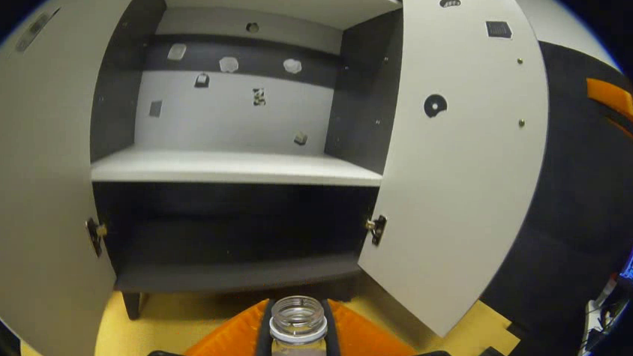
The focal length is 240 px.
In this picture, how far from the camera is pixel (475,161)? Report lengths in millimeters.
254 mm
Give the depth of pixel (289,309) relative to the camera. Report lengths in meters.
0.111 m
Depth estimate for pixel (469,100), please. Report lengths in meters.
0.258 m
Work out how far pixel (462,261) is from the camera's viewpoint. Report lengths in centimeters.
25.2 cm
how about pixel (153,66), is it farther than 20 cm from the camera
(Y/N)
Y
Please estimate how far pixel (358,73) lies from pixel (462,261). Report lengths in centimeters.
48.7 cm
